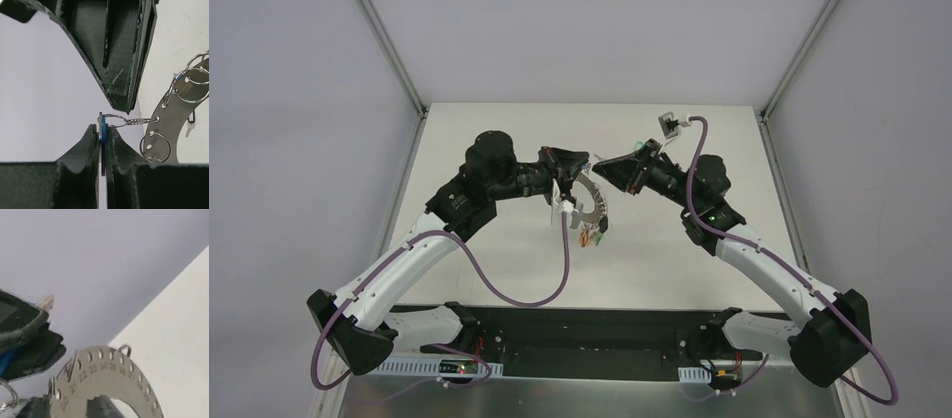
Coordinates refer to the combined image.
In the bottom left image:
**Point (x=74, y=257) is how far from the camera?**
78.9 centimeters

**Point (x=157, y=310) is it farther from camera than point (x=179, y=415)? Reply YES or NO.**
YES

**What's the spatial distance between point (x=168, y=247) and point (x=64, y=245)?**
20.2 centimeters

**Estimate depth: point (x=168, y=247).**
84.6 centimeters

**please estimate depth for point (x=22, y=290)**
77.5 centimeters

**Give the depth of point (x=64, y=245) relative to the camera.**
77.4 centimeters

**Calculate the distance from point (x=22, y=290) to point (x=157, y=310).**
23.8 centimeters

